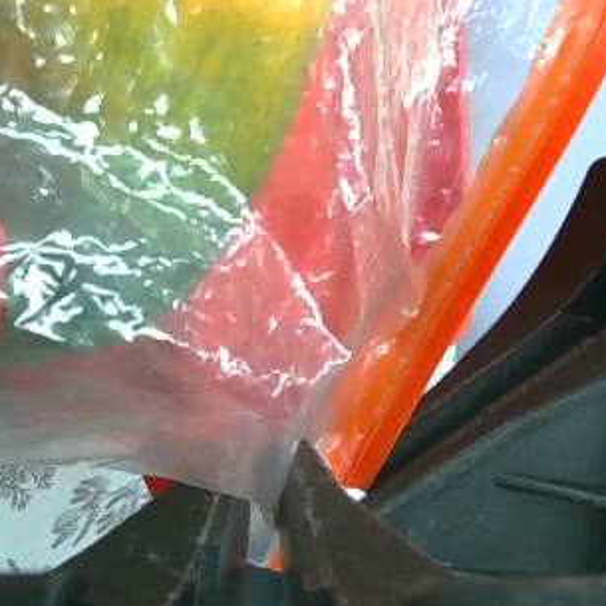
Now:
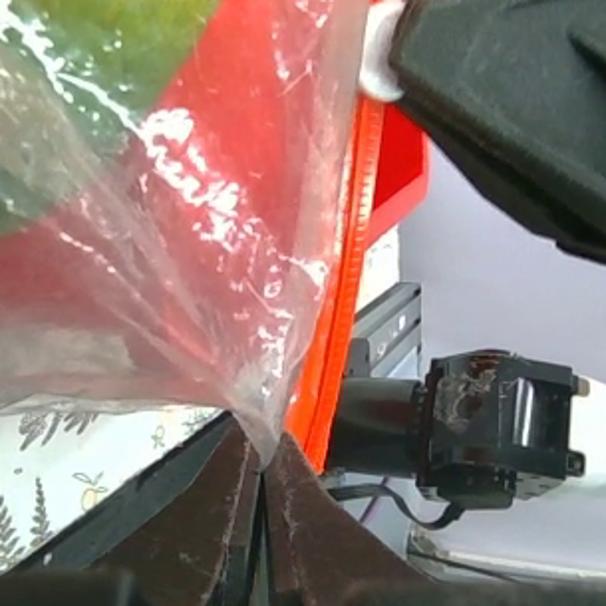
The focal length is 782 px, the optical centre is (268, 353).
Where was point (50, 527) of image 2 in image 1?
out of view
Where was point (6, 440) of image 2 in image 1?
[40, 538]
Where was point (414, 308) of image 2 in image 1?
hidden
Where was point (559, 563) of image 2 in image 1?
out of view
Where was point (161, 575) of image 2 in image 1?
on the gripper
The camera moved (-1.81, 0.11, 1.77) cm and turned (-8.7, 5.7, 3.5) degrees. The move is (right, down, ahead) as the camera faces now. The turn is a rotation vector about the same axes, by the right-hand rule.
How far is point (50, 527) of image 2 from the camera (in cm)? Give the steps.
In image 1: out of view, so can't triangulate
Depth ≈ 25.5 cm
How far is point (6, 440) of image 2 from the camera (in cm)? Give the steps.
In image 1: (40, 538)
Lens distortion: small
With the camera's turn undone = (40, 538) rotated by (8.7, -5.7, -3.5) degrees = (-32, 436)
Disparity in x = -32 − 6 = -38 px
Pixels from centre = -32 − 268 = -300 px
Depth = (focal length × move right − pixels from centre × move ahead) ÷ disparity = (782 × (-1.81) − (-300) × 1.77) ÷ (-38) = (-1415.42 − (-531)) ÷ (-38) = -884.42 ÷ (-38) = 23.3 cm
